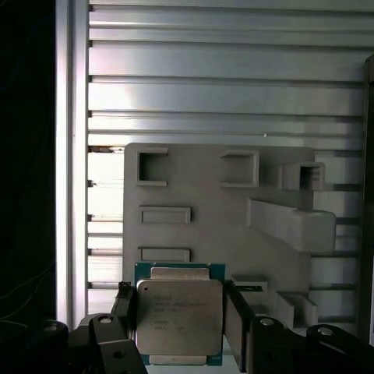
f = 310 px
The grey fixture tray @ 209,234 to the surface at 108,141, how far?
about 15.7cm
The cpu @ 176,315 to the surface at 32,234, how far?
about 117.4cm
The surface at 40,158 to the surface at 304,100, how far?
about 104.5cm
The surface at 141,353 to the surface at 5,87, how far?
about 126.1cm
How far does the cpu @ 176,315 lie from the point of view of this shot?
about 14.8cm
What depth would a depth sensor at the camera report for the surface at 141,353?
about 14.7cm
